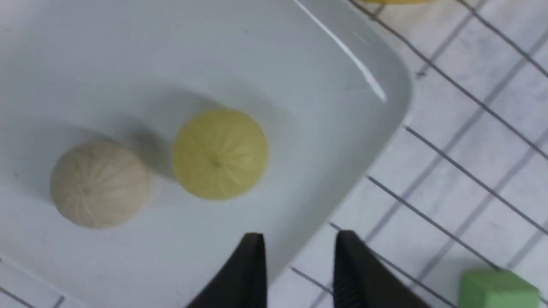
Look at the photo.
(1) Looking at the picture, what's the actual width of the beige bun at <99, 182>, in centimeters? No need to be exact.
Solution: 5 cm.
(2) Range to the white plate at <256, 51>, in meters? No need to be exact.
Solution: 0.24 m.
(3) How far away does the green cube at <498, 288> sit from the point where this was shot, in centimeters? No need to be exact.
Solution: 24 cm.
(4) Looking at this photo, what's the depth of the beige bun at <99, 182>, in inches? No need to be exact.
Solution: 8 in.
